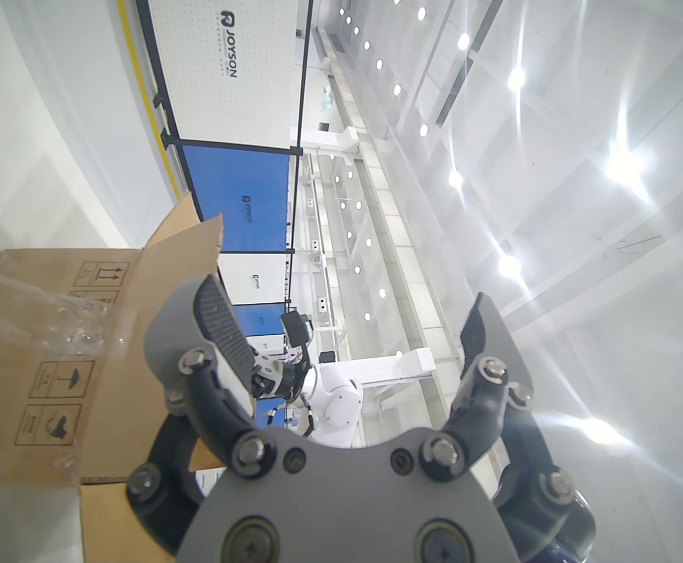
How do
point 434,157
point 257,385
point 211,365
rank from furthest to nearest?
point 434,157 → point 257,385 → point 211,365

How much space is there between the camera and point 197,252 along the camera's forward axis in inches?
9.69

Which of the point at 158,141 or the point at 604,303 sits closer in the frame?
the point at 158,141

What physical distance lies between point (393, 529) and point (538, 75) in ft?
18.541

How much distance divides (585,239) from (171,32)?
198.28 inches

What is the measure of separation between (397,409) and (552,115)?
6.368 m

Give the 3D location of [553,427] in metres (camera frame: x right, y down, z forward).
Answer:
(3.235, 2.322, 3.823)

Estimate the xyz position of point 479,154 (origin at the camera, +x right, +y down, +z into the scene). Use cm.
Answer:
(248.5, -242.0, 476.2)

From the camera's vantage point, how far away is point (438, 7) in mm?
4781

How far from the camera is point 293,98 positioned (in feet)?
6.668

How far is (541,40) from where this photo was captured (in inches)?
137.40

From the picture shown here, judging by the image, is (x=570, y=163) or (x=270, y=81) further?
(x=570, y=163)

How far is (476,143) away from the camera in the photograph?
4.793 metres

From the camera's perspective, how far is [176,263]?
252 mm

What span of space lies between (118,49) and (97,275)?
2.061m

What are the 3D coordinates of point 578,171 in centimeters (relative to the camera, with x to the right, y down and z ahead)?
(327.0, -156.0, 341.8)

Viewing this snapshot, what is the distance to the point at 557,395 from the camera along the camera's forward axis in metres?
3.796

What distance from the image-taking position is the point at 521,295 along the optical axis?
4.335m

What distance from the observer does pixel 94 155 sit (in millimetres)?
1246

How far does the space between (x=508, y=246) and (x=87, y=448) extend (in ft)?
17.476

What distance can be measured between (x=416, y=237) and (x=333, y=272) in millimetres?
2665

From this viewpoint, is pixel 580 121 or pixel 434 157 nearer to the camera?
pixel 580 121

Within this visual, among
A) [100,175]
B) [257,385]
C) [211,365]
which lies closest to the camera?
[211,365]
